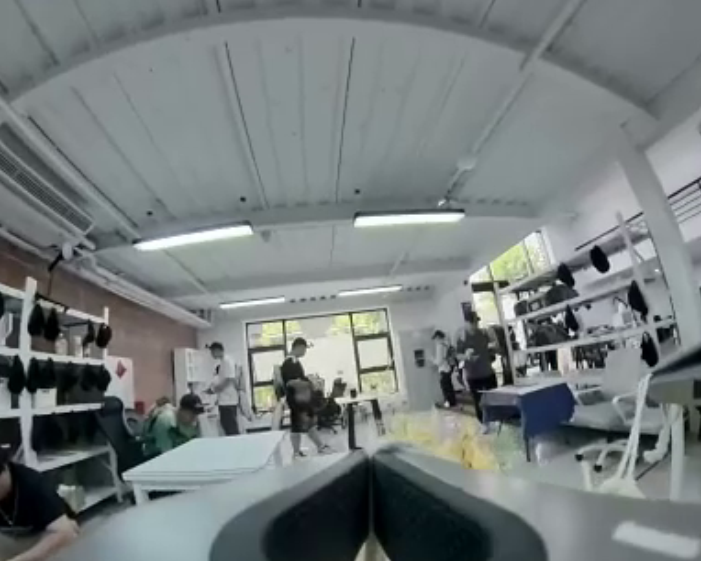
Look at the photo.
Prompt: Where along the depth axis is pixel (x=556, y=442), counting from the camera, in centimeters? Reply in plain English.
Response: In camera coordinates, pixel (x=556, y=442) has a depth of 211.3 centimeters.

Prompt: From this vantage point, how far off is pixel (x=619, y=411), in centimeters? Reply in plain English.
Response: Pixel (x=619, y=411) sits 137.1 centimeters from the camera.

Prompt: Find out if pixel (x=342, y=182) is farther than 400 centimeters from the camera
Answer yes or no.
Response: no

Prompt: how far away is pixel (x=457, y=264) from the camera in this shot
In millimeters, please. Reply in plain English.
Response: Pixel (x=457, y=264) appears at a camera distance of 5062 millimeters.

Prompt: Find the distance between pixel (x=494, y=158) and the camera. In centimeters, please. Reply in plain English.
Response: The distance between the lens and pixel (x=494, y=158) is 256.6 centimeters.

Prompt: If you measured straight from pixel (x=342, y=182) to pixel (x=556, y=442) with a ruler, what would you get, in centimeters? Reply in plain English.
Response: The straight-line distance between pixel (x=342, y=182) and pixel (x=556, y=442) is 352.1 centimeters.

